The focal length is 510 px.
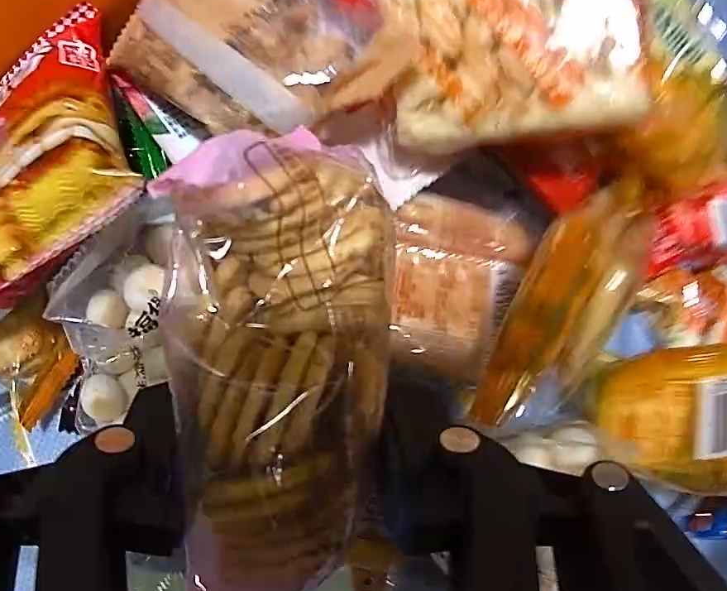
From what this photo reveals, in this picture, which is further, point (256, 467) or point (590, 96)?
point (590, 96)

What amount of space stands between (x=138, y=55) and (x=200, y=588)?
0.14 m

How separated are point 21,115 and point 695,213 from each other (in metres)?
0.23

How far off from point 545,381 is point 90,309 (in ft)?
0.37

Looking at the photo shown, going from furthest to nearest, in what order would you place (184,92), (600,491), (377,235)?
1. (184,92)
2. (377,235)
3. (600,491)

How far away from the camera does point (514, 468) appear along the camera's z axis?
79 millimetres

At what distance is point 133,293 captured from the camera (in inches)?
4.66

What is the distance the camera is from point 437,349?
0.14m

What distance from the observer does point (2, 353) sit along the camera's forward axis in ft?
0.41

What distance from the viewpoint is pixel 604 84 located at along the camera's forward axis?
11.5cm

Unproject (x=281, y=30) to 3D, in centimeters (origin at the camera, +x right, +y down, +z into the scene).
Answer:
(-1.9, -6.6, 11.4)

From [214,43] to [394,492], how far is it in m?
0.11

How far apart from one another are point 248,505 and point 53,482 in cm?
3.5

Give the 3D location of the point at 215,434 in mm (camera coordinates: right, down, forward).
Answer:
(-25, 25, 85)

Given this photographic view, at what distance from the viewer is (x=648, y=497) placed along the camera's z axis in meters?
0.07

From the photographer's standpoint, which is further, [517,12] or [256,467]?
[517,12]

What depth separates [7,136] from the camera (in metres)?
0.11

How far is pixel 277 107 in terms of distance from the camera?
0.382 ft

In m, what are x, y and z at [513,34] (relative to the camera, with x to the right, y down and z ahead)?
(0.042, -0.067, 0.118)

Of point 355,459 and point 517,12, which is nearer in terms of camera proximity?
point 355,459

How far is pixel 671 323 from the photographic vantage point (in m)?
0.18

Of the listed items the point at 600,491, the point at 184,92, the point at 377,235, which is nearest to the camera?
the point at 600,491
